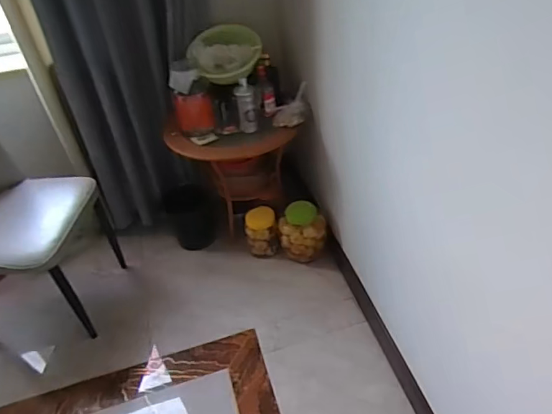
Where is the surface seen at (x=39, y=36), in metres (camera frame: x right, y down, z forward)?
(-0.799, -0.577, 1.640)

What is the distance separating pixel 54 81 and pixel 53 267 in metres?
0.671

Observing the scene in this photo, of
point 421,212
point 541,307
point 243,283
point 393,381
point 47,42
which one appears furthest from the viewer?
point 243,283

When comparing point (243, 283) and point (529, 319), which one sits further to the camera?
point (243, 283)

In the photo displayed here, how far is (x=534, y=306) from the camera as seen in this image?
3.445ft

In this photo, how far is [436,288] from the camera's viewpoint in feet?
4.236

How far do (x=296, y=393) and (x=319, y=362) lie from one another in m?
0.121

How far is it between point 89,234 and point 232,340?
74.9cm

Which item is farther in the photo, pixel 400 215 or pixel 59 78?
pixel 59 78

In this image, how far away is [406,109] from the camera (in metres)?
1.292

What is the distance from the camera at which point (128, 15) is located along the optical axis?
67.31 inches

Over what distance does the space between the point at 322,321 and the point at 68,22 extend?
1.367 metres

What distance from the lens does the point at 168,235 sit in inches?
85.71

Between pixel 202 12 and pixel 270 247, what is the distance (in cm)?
97.2

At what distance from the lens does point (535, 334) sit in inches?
41.35

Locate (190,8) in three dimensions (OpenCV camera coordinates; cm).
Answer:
(-32.0, -74.7, 179.8)

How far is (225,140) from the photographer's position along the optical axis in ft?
5.984

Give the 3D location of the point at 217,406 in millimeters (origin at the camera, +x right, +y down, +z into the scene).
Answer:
(-188, 640, 1531)

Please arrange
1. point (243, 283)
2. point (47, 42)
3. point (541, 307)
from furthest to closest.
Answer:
point (243, 283)
point (47, 42)
point (541, 307)

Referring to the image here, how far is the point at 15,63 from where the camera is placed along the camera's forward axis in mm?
2187

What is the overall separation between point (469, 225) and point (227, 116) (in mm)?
1007

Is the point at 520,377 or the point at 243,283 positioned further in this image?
the point at 243,283

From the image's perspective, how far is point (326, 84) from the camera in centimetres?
161.9
